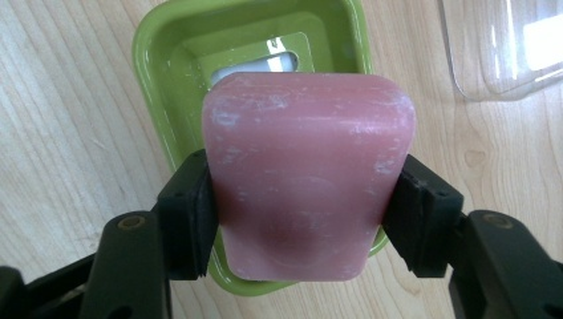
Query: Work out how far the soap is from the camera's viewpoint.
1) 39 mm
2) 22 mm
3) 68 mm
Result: 3
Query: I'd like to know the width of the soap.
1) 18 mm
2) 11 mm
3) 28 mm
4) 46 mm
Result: 4
